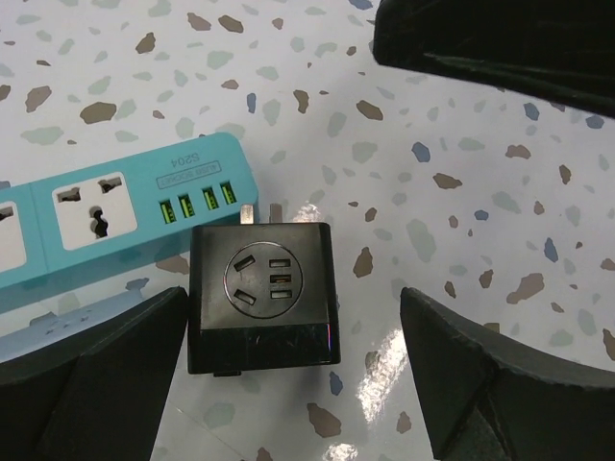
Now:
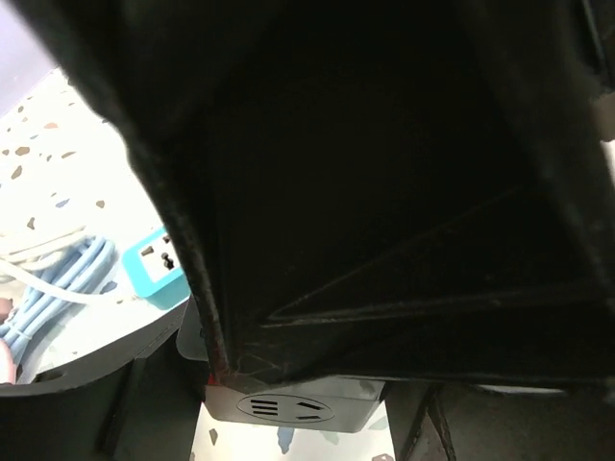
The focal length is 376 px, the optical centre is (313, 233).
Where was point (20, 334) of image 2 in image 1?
out of view
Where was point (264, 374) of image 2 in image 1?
moved
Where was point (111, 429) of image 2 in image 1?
on the gripper
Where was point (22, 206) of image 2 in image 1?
out of view
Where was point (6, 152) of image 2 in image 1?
out of view
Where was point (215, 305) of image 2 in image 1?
on the gripper
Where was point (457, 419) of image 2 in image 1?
on the gripper
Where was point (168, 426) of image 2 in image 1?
on the gripper
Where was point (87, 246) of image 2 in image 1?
out of view
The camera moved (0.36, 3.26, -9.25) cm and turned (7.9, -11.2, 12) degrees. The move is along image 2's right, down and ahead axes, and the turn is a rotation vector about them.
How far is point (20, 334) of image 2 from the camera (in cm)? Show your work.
In image 1: out of view, so can't triangulate
Depth ~ 27.7 cm
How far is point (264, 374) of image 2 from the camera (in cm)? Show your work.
In image 1: it moved, so can't triangulate
Depth ~ 7.6 cm
